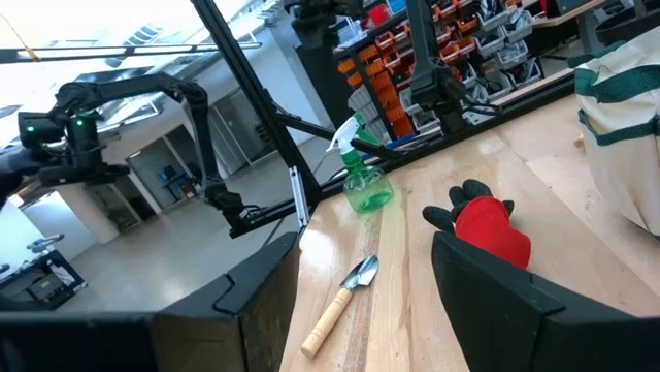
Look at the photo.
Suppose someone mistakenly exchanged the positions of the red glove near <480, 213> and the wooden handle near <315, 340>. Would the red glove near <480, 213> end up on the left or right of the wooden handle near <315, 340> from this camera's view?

left

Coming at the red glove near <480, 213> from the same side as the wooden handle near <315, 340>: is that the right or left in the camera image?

left

